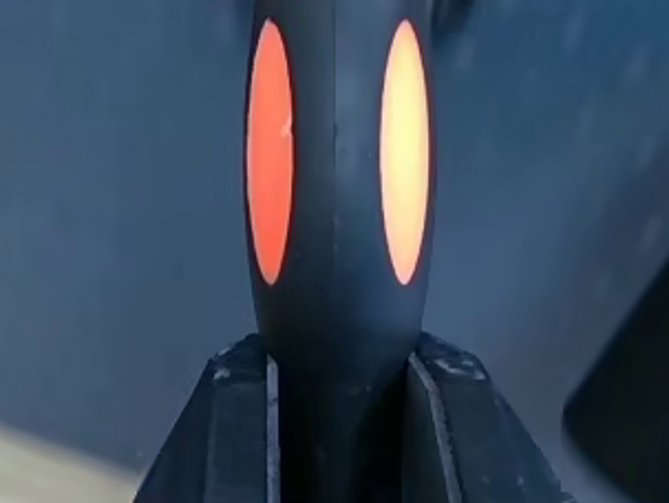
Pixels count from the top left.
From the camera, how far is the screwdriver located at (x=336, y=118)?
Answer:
4.4 inches or so.
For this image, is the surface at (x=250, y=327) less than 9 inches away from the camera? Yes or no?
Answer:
no
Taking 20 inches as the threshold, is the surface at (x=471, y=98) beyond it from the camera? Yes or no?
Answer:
no
